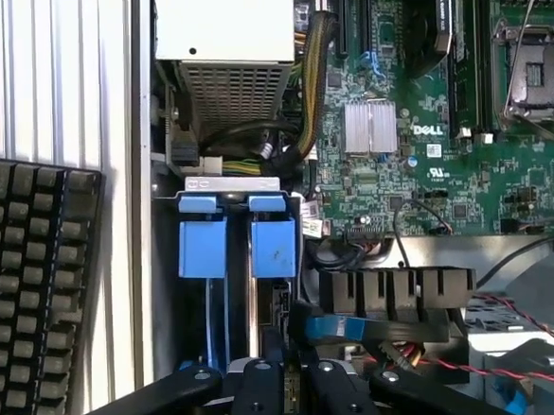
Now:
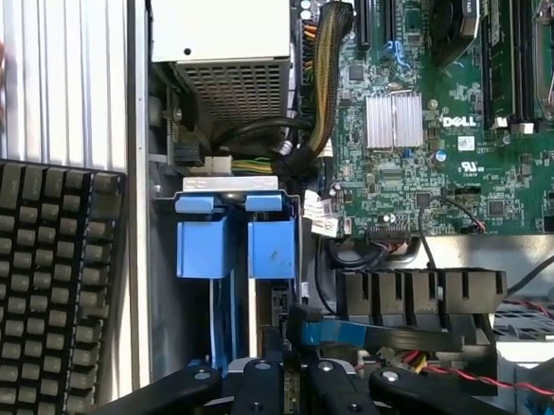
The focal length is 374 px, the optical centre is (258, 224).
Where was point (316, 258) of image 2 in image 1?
hidden
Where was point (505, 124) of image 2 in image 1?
[469, 134]
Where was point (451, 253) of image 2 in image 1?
[420, 253]
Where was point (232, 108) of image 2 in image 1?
[223, 109]
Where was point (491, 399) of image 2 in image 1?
[462, 387]
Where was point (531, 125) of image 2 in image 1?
[491, 135]
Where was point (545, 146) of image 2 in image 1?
[501, 156]
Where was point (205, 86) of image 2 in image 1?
[203, 86]
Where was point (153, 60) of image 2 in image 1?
[157, 57]
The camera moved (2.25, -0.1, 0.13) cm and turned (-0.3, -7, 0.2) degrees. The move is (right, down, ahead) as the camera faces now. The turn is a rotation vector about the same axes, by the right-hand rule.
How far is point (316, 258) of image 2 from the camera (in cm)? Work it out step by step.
In image 1: hidden, so can't triangulate
Depth by eye ~ 30.4 cm
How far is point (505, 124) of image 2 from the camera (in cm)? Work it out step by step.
In image 1: (469, 134)
Lens distortion: small
Without the rotation = (469, 134) rotated by (0.3, 7, -0.2) degrees = (534, 124)
Parallax in x = 534 - 505 = 29 px
Pixels from centre = 534 - 258 = 276 px
Depth = (focal length * move right - pixels from centre * move ahead) / parallax = (374 * 2.25 - 276 * 0.13) / 29 = (841.5 - 35.88) / 29 = 805.62 / 29 = 27.8 cm
